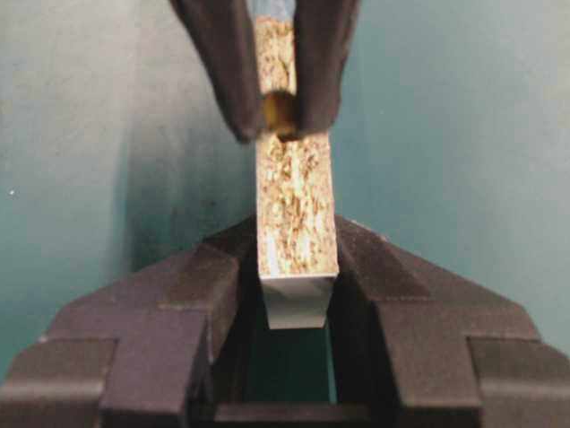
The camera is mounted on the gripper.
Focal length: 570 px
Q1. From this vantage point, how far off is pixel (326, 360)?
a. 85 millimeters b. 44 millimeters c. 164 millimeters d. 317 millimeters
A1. c

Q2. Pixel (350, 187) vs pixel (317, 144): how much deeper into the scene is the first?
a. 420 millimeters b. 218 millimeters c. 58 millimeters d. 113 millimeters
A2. c

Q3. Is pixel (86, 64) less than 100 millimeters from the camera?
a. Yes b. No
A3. b

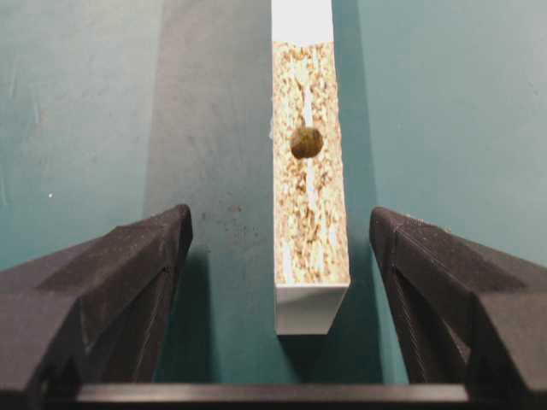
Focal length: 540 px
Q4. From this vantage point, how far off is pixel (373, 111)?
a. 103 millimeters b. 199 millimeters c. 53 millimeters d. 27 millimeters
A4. b

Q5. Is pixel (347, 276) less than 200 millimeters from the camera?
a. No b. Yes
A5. b

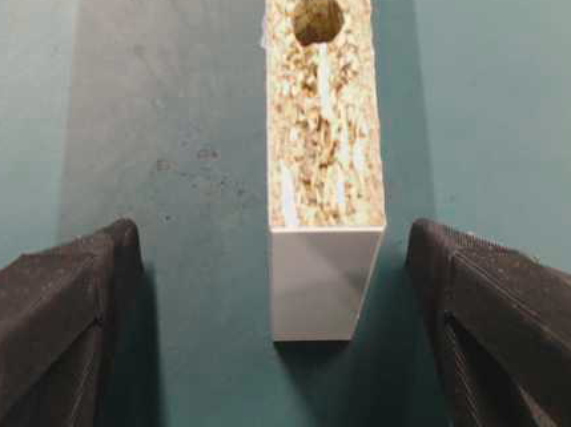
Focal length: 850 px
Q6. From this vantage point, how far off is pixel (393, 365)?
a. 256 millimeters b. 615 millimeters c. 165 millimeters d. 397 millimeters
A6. c

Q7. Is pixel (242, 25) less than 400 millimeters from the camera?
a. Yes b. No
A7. a

